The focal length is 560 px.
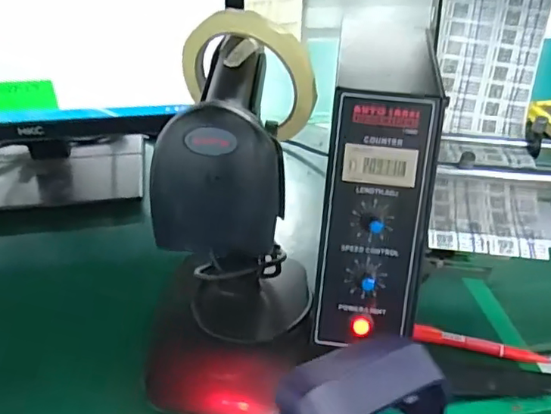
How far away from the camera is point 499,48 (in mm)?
433

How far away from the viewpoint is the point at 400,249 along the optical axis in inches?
15.00

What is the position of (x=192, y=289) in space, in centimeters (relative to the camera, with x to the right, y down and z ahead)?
(-7.0, 7.0, 48.0)

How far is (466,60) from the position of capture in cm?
43.6

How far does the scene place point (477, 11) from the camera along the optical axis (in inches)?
16.86

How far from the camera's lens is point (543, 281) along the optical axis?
0.54m

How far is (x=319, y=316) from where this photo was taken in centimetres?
39.6

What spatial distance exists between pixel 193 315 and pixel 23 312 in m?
0.15

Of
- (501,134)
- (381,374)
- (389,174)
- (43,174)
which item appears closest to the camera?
(381,374)

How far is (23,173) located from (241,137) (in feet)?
1.58

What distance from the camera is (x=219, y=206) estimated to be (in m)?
0.30

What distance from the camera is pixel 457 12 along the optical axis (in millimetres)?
428

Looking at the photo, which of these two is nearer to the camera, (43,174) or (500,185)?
(500,185)

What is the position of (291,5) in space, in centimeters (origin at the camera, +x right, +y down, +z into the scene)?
(4.0, -50.7, 142.8)

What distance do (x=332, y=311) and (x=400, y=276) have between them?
0.05 meters

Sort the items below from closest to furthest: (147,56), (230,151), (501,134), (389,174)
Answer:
(230,151) → (389,174) → (501,134) → (147,56)

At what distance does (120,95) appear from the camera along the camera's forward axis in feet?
1.94

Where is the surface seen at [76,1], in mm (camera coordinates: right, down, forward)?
(-182, -187, 525)

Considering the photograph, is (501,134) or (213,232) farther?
(501,134)

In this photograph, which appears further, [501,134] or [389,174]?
[501,134]

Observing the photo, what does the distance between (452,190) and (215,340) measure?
218 mm

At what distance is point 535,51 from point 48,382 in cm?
45.4

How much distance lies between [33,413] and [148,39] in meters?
0.34
